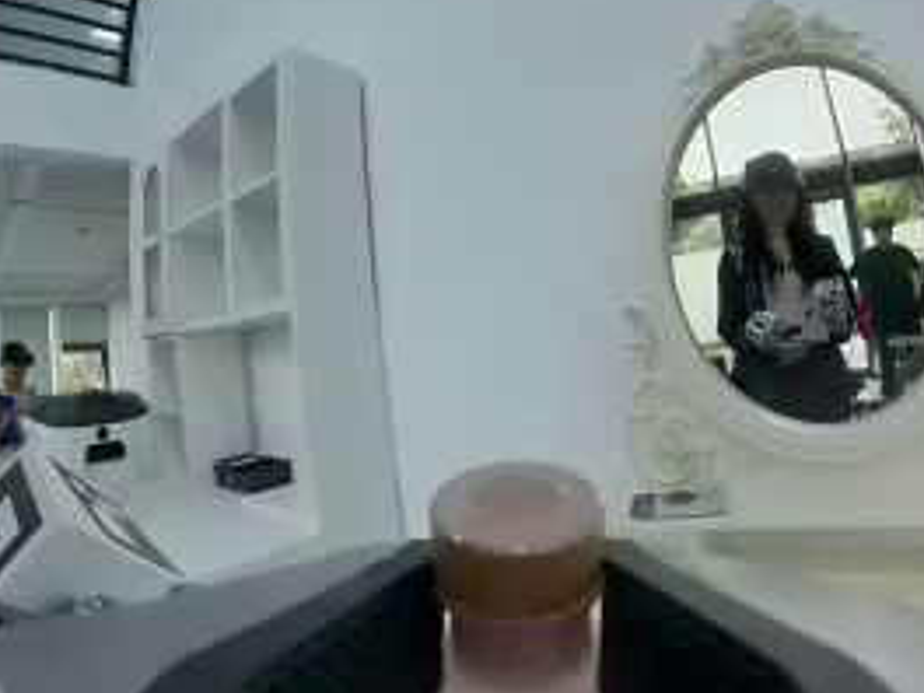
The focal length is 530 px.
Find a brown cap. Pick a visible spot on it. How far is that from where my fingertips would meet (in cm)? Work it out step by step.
Where the fingertips would meet: at (489, 528), depth ≈ 10.7 cm
Brown cap: at (516, 537), depth ≈ 7.8 cm
Forward = object depth - fingertip depth = 7.8 - 10.7 = -2.9 cm
Right of the fingertips ≈ 0.6 cm
Down from the fingertips ≈ -1.3 cm
Total distance = sqrt(forward^2 + right^2 + down^2) = sqrt((-2.9)^2 + 0.6^2 + (-1.3)^2) = 3.2 cm
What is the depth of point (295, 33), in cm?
158.1
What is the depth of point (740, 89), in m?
0.80
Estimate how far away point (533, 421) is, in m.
1.03
